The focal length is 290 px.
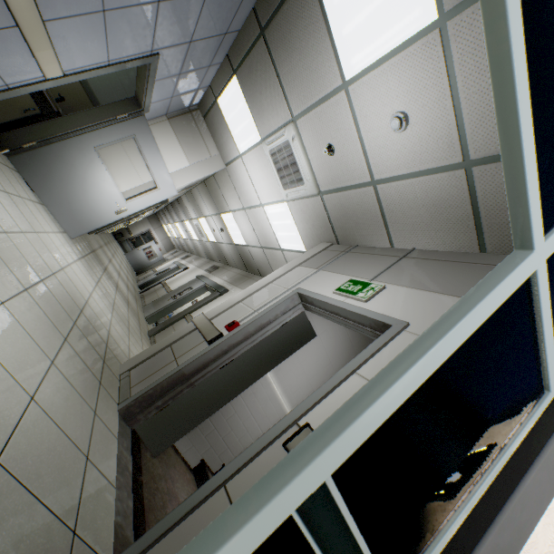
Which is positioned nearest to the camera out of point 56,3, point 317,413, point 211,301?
point 317,413

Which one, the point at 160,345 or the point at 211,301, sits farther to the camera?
the point at 211,301

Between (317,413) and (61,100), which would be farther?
(61,100)

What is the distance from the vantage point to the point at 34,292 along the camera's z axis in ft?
8.06

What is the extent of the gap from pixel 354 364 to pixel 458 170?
1809 mm

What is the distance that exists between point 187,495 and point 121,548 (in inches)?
68.5

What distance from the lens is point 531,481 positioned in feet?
3.55

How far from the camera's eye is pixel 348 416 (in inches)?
29.1

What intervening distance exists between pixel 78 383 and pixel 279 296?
207 cm

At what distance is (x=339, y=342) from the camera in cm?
484

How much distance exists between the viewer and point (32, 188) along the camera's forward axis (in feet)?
14.6

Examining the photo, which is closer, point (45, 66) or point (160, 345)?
point (45, 66)

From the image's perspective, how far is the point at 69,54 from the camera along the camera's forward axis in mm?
2769

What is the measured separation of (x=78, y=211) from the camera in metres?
4.96

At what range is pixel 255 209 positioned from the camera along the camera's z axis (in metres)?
6.20

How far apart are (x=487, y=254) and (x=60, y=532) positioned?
130 inches

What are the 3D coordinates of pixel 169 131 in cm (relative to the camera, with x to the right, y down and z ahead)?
(-214, -289, 577)

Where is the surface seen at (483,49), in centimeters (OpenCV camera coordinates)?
(134, -148, 185)

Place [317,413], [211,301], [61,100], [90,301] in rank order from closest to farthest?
[317,413], [90,301], [61,100], [211,301]

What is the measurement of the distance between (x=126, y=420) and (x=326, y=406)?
200 cm

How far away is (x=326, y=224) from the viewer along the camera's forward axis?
14.1ft

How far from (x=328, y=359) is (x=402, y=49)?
4045 millimetres

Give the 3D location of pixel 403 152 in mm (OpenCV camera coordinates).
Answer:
(1189, -1160, 2684)
